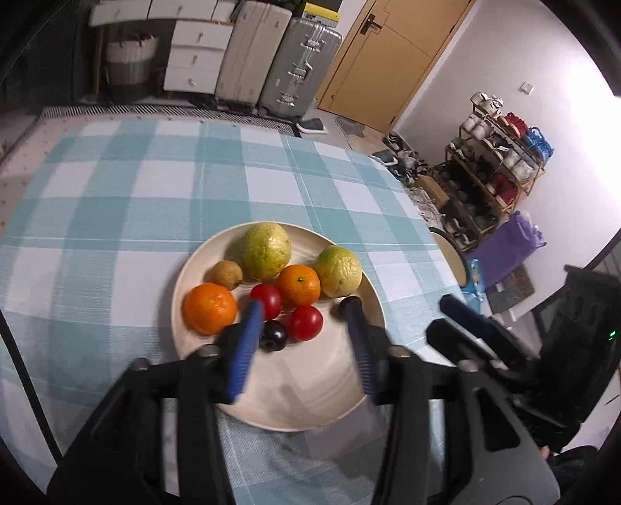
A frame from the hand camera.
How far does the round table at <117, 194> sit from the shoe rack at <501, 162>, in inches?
74.9
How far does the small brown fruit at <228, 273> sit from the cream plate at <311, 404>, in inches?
5.8
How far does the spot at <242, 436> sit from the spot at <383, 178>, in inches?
21.8
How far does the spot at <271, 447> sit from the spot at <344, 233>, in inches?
11.4
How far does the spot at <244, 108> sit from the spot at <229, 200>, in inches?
60.4
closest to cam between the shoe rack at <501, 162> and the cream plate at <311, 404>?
cream plate
